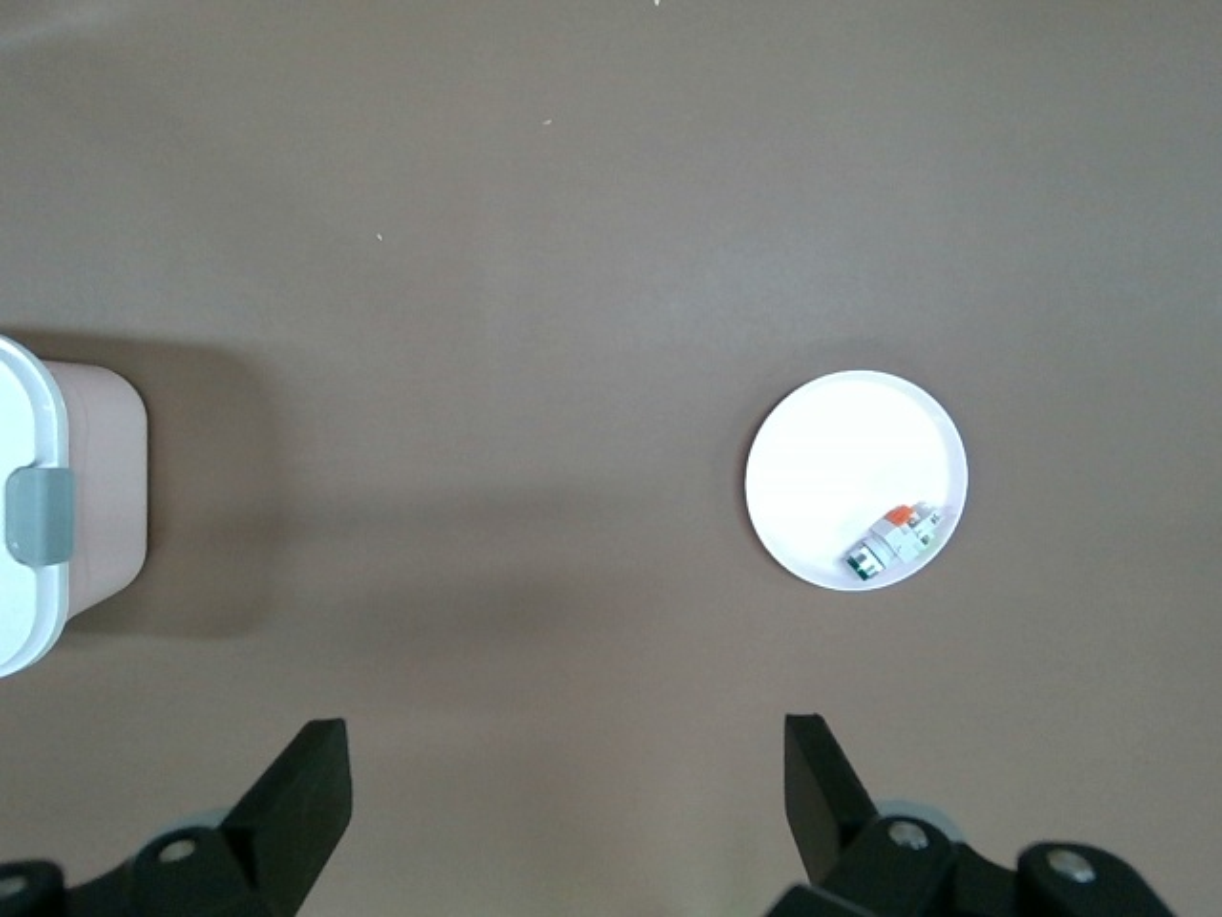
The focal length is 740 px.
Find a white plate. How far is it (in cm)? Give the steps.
Pixel: (821, 449)
Edge pixels: (745, 481), (967, 481)
Size in the image = 967 − 745 = 222 px
Actual size ≈ 18.7 cm
Distance = focal length × actual size ÷ size in the image = 740 × 18.7 ÷ 222 = 62.3 cm
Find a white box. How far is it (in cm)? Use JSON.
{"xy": [42, 430], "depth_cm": 47.3}
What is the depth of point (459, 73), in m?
0.60
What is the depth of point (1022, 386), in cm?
62.3
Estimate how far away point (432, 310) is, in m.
0.62
